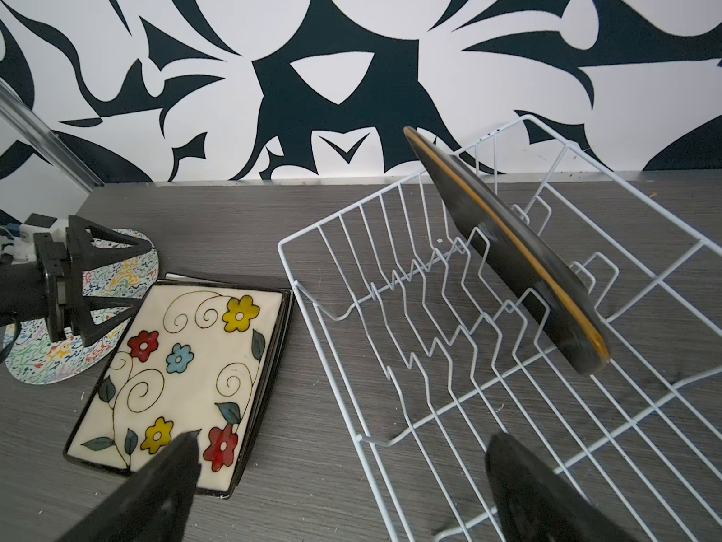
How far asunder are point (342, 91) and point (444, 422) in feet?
1.395

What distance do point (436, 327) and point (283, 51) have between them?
0.396 m

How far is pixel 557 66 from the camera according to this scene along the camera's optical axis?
38.6 centimetres

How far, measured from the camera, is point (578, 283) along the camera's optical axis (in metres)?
0.170

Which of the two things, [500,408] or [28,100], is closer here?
[500,408]

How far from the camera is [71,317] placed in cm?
34.1

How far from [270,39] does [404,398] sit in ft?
1.494

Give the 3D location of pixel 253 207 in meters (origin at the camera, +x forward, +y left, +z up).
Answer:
(0.523, 0.190, 0.104)

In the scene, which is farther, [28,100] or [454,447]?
[28,100]

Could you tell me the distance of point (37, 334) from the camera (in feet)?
1.446

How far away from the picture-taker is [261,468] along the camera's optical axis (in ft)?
1.053

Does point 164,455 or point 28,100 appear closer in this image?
point 164,455

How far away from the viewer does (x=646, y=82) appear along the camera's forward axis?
388 mm

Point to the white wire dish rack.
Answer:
(400,291)

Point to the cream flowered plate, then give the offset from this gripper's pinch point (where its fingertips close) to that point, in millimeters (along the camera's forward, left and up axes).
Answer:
(183,376), offset (254, 205, -65)

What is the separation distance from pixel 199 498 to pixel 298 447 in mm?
115

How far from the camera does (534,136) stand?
45.6cm

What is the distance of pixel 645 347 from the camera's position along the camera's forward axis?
334mm

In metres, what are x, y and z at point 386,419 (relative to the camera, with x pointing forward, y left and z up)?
(0.330, -0.026, -0.151)
